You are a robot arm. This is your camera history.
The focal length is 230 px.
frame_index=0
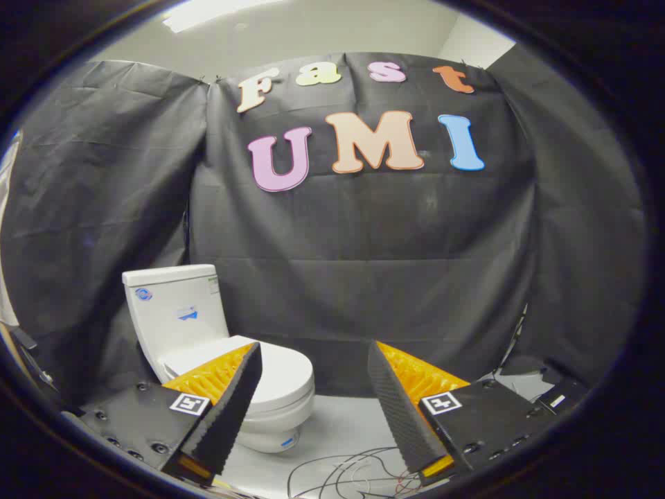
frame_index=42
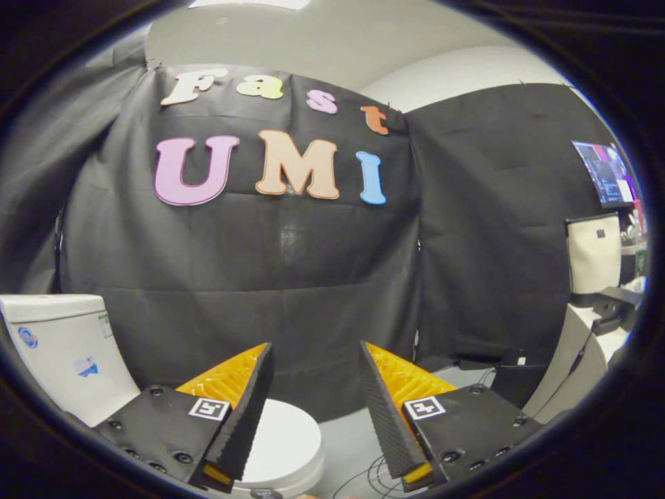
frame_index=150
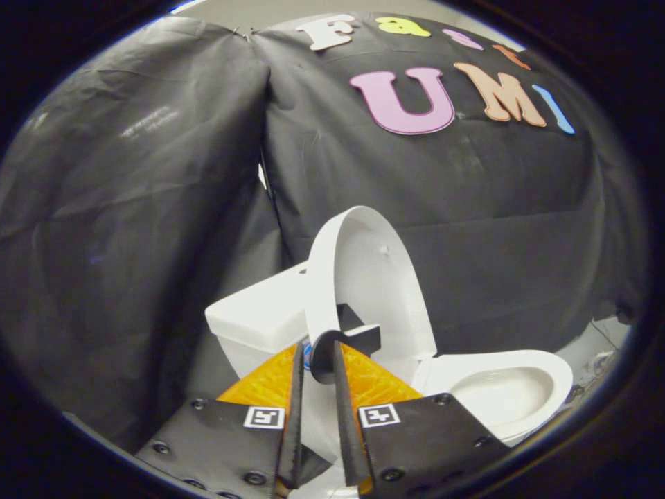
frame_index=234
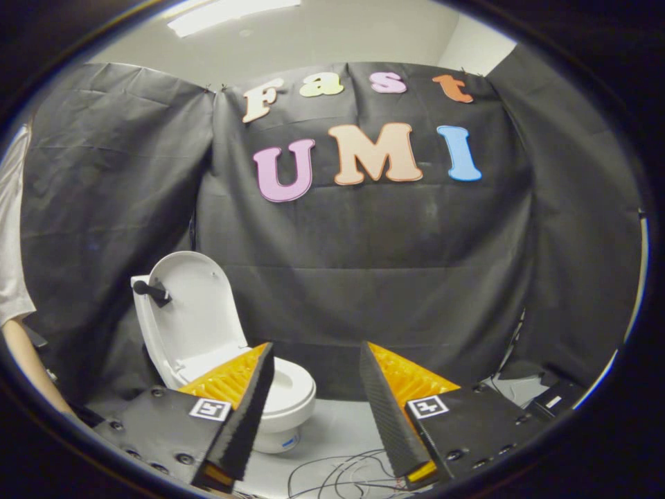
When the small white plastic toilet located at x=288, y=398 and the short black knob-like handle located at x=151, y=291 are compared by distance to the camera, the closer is the small white plastic toilet.
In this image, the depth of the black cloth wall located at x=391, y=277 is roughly 84.2 centimetres.
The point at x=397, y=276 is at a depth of 83.7 centimetres.
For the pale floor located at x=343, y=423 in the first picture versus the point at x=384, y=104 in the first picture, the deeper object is the point at x=384, y=104 in the first picture.
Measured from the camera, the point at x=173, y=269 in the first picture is 60.0 centimetres away.
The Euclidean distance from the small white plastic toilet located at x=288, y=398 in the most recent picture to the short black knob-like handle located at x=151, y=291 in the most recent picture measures 48.6 centimetres.
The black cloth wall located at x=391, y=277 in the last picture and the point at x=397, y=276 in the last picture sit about 2.2 centimetres from each other.
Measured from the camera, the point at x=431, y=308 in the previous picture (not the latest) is 65.7 centimetres away.
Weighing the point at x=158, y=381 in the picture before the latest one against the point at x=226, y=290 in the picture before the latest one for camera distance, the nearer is the point at x=158, y=381 in the picture before the latest one.
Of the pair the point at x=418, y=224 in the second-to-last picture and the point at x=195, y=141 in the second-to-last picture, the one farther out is the point at x=418, y=224 in the second-to-last picture.
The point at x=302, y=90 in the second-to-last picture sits 58.1 centimetres from the camera.
